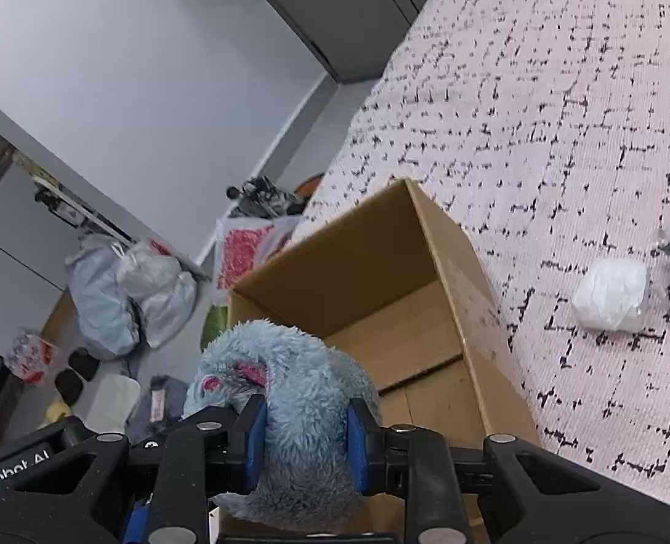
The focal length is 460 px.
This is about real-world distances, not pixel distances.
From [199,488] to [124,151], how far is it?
4.215ft

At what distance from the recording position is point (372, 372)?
315 millimetres

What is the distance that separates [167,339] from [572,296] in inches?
51.16

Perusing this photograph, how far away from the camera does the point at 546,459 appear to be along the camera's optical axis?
0.08 m

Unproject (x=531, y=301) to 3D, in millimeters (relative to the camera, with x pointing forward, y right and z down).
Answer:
(278, 127, 18)

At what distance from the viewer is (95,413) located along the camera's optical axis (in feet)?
4.54

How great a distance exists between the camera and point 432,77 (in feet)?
1.54

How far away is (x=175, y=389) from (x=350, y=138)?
0.95m

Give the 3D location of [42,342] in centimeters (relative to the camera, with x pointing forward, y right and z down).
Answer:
(187.6, -140.5, 32.5)

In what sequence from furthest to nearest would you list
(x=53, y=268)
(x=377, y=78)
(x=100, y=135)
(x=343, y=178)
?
(x=53, y=268) > (x=377, y=78) > (x=100, y=135) > (x=343, y=178)

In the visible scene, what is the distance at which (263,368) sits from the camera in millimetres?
138

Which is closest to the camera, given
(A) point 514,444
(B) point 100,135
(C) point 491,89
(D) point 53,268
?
(A) point 514,444

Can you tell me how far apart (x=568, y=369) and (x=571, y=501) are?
7.93 inches

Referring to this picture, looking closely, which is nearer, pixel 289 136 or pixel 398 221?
pixel 398 221

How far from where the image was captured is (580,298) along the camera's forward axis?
232mm

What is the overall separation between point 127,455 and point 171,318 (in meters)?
1.33

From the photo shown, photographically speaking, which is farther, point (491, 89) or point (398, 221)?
point (491, 89)

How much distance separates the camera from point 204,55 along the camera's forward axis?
1.29m

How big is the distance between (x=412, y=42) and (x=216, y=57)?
38.43 inches

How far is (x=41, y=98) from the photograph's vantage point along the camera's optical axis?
0.97m

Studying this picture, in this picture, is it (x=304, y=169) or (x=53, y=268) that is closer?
(x=304, y=169)

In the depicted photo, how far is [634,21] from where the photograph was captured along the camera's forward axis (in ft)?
1.09

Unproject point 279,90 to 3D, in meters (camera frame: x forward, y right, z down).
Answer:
(1.501, -0.186, -0.631)
